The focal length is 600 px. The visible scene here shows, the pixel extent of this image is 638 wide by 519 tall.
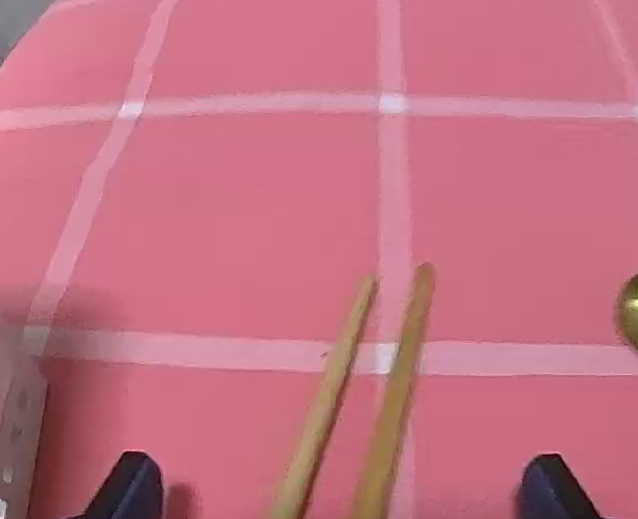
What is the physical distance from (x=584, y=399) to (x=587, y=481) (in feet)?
0.074

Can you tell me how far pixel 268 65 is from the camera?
0.235m

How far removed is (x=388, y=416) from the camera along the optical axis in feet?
0.464

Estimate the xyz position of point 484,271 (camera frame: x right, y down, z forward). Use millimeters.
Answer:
(47, 3, 168)

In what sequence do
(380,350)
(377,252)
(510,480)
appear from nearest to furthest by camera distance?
(510,480) < (380,350) < (377,252)

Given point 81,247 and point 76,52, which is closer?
point 81,247

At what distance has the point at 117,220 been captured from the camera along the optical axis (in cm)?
19.0

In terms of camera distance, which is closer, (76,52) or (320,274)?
(320,274)

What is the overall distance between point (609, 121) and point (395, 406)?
5.63 inches

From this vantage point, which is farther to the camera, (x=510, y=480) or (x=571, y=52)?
(x=571, y=52)

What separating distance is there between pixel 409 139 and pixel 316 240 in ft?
0.180

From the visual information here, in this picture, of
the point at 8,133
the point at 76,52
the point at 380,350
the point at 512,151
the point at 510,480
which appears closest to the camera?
the point at 510,480

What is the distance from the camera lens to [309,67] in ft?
0.760

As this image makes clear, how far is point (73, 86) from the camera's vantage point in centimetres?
24.3

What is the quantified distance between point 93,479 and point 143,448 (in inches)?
0.60

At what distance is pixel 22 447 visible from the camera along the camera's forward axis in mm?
133

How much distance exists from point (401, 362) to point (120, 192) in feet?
0.368

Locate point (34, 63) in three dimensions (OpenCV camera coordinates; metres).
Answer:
(-0.141, -0.099, 0.263)

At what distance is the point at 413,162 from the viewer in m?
0.198

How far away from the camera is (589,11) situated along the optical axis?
24.8 cm

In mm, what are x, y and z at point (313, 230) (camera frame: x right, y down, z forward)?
(-2, -9, 182)

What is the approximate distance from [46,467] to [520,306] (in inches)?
5.30

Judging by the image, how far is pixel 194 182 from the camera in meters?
0.198
